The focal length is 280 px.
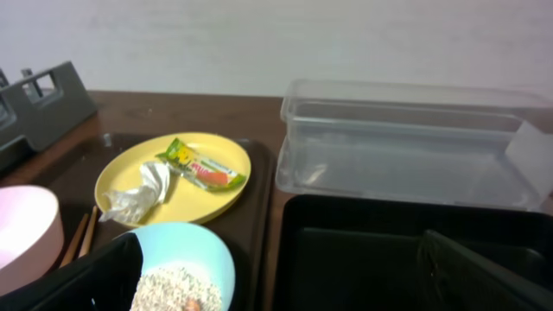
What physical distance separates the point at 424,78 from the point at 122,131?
0.584 m

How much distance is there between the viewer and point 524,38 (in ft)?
1.672

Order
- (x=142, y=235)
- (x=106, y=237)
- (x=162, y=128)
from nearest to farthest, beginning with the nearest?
(x=142, y=235), (x=106, y=237), (x=162, y=128)

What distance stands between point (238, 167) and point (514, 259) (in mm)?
312

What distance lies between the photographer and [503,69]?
0.541 m

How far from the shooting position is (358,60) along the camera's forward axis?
55.4 cm

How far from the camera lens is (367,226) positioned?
0.293 meters

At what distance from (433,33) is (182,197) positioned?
52.4 cm

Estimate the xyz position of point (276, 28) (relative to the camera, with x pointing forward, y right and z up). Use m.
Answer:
(0.534, 0.006, 0.241)

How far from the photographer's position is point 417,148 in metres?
0.312

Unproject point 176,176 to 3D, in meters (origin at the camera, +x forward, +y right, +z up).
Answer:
(0.368, -0.128, -0.029)

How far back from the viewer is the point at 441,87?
57.5cm

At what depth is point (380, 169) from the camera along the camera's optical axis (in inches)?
13.63

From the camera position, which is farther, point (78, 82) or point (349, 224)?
point (78, 82)

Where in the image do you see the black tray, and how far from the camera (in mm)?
(371, 242), 286 mm

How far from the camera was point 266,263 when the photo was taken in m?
0.263

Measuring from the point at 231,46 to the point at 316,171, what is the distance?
0.344 metres

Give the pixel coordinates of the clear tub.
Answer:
(406, 142)

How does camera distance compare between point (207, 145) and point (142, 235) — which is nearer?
point (142, 235)
